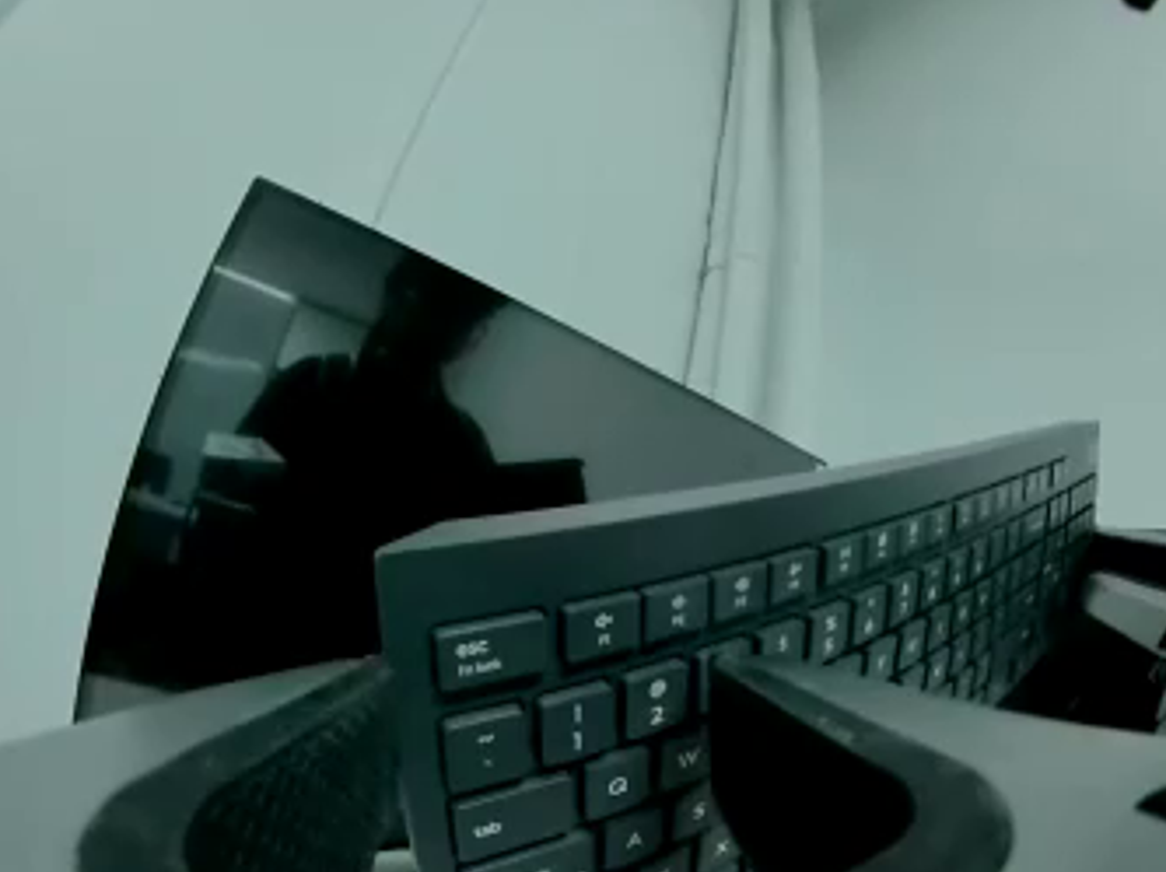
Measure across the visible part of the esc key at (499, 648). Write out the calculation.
Actual size ≈ 2.0 cm
Edge pixels: (434, 662), (544, 640)
Size in pixels = √((544 − 434)² + (662 − 640)²) = 112 px
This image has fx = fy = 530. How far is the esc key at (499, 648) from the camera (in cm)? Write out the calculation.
Depth = focal length × actual size ÷ size in pixels = 530 × 2.0 ÷ 112 = 9.5 cm
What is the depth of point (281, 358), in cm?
27.5
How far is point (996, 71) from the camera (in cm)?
94.2
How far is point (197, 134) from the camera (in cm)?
43.6
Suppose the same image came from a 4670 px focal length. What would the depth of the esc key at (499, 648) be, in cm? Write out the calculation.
Depth = focal length × actual size ÷ size in pixels = 4670 × 2.0 ÷ 112 = 83.4 cm
